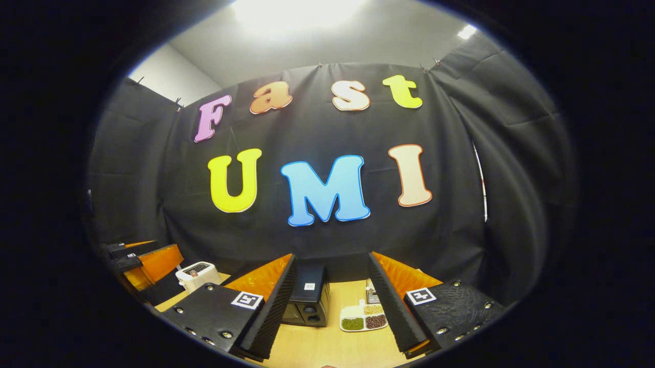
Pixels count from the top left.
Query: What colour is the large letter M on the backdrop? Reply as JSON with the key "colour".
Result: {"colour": "blue"}
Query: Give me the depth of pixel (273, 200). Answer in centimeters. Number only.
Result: 64.5
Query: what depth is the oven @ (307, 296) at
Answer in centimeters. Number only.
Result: 35.3
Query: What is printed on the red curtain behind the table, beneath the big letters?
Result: The curtain is black, not red.
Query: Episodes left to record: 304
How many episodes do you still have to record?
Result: 304 episodes
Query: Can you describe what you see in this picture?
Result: A fisheye view shows a gripper's two jaws over a wooden table with a dark boxy appliance and a divided white dish of small food-like bits, in front of a black curtain with big colourful letters.
